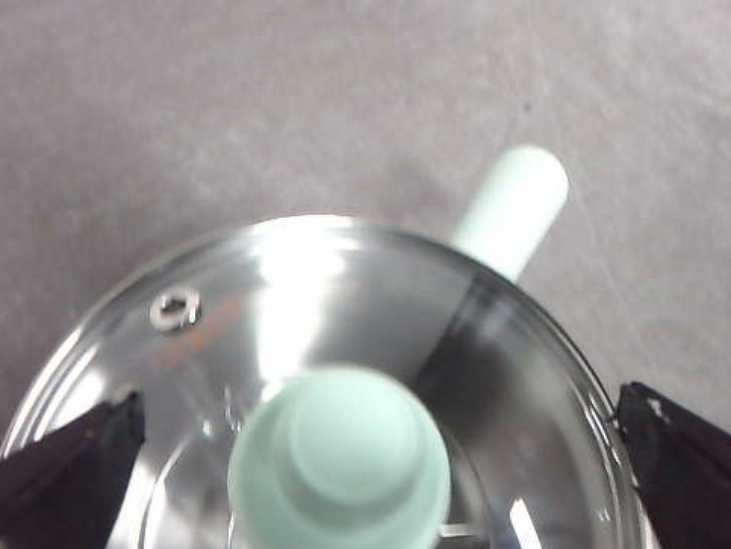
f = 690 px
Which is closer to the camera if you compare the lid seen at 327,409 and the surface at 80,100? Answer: lid seen at 327,409
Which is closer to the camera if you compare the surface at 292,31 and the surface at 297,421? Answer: surface at 297,421
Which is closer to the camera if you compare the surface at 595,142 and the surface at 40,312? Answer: surface at 40,312
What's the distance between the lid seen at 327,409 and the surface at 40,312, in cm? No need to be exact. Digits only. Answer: 24
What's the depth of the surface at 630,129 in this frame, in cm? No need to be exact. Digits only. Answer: 45
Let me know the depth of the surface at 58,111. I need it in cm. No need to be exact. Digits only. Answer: 40
